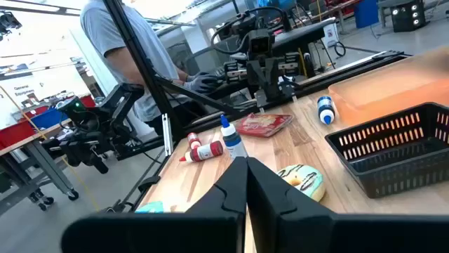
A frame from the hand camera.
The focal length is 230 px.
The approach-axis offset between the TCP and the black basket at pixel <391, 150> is 21.4 centimetres.
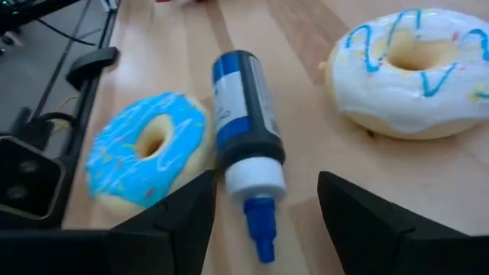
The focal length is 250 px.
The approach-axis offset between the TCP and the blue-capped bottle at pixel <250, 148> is 0.9 centimetres.
